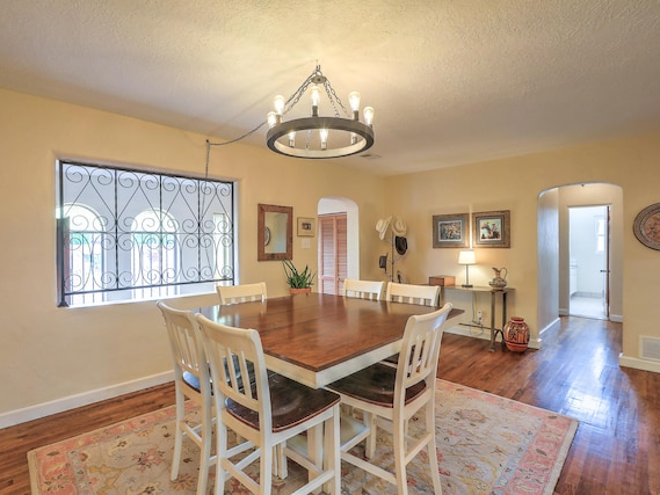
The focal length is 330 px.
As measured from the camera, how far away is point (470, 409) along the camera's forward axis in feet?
8.81

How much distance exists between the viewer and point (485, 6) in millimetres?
1641

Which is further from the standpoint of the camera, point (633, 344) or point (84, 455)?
point (633, 344)

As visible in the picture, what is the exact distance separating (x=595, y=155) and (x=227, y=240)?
13.8ft

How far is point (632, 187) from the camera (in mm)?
3663

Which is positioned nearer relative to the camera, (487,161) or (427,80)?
(427,80)

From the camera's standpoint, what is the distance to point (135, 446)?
2.11 metres

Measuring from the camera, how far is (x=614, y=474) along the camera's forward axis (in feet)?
6.41

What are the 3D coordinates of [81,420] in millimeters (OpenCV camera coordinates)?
(-1865, 1296, 2421)

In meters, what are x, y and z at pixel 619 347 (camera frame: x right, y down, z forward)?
(3.60, 1.24, 4.35)

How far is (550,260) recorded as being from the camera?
16.7ft

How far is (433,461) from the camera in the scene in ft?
5.71

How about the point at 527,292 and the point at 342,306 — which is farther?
the point at 527,292

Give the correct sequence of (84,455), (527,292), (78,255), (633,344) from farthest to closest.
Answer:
(527,292), (633,344), (78,255), (84,455)

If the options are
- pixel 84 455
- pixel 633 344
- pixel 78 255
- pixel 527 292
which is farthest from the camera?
pixel 527 292

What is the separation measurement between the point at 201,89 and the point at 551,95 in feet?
8.59

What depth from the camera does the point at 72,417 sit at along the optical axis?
2455 mm

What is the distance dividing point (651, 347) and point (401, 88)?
3680 millimetres

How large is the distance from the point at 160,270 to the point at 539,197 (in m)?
4.59

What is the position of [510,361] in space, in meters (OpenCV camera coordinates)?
(2.00, 1.27, 3.83)

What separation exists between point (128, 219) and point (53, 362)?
1.36 m

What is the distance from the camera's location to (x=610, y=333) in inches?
198

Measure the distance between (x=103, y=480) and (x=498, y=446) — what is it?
2372mm
